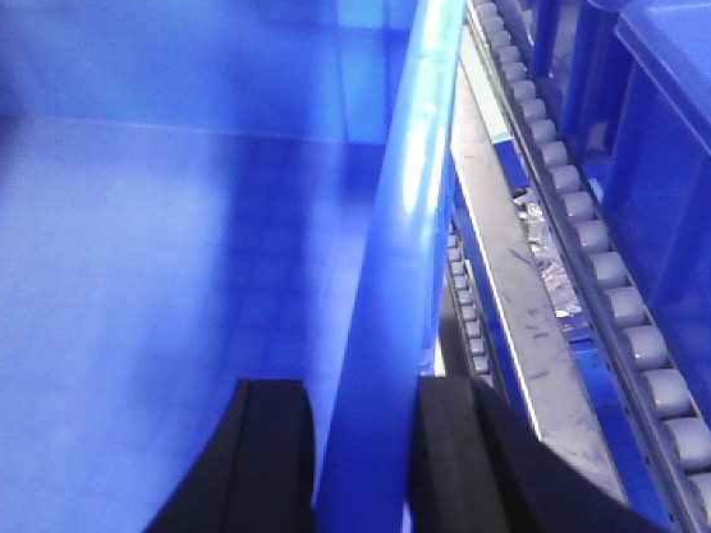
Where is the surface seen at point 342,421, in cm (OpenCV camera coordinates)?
(-0.2, 2.7, 11.0)

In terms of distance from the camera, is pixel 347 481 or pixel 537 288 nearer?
pixel 347 481

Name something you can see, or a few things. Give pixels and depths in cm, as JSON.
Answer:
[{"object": "blue bin", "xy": [136, 280], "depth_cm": 33.3}]

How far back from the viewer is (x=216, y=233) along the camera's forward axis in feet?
1.142

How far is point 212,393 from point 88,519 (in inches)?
2.73

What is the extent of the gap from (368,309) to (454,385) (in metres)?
0.034

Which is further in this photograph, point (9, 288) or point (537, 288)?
point (537, 288)

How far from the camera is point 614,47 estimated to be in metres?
0.455

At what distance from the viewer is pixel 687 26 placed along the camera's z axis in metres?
0.382

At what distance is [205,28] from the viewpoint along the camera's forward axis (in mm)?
330

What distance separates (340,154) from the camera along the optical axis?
0.383 m

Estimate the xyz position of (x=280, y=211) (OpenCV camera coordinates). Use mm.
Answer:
(-42, -31, 355)

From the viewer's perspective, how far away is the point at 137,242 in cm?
34.7

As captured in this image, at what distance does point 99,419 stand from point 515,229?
33.4 cm

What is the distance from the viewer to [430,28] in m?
0.206

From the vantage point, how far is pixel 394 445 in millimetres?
105

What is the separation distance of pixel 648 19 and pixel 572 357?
0.217 m

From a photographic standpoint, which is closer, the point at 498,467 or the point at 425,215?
the point at 498,467
